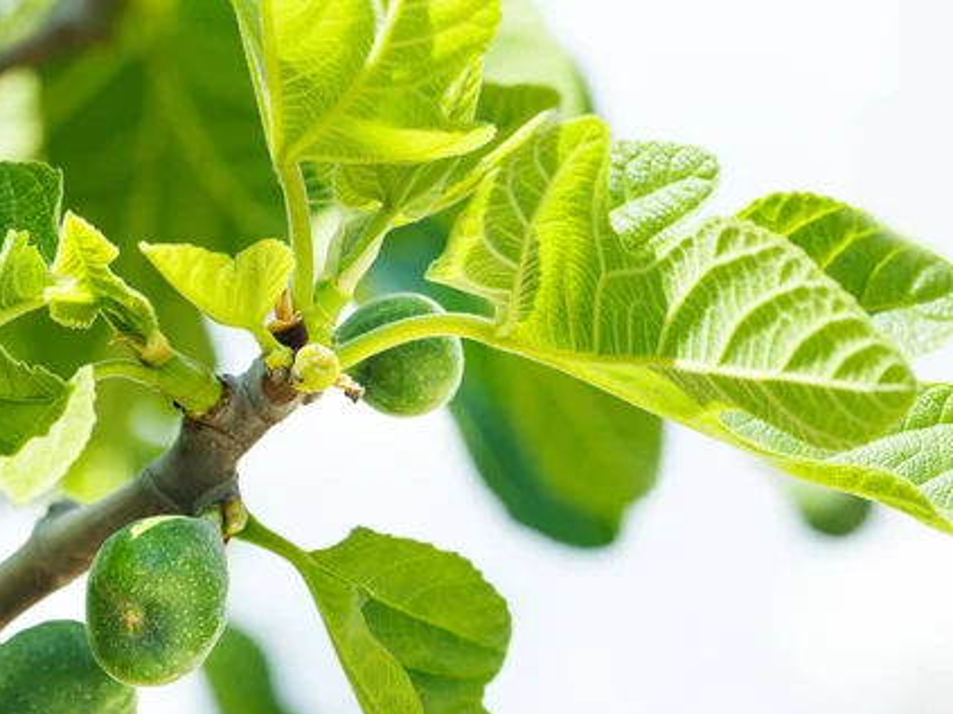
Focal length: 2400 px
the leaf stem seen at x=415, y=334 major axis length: 28 mm
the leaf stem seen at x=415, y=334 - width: 4 mm
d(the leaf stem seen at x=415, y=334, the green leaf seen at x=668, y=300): 48 mm
